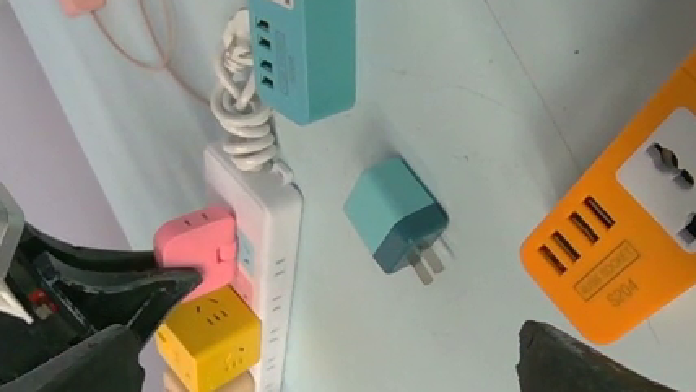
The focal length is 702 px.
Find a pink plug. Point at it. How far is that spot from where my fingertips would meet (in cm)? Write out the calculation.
Where the fingertips would meet: pixel (328, 333), depth ~ 14.9 cm
Pink plug: pixel (197, 241), depth ~ 46.6 cm
Ahead = object depth - fingertip depth = 46.6 - 14.9 = 31.7 cm
Right of the fingertips ~ -8.8 cm
Down from the fingertips ~ -2.4 cm
Distance = sqrt(ahead**2 + right**2 + down**2) = sqrt(31.7**2 + (-8.8)**2 + (-2.4)**2) = 33.0 cm
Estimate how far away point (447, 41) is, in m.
0.297
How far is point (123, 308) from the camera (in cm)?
43.5
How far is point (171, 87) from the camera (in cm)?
55.8
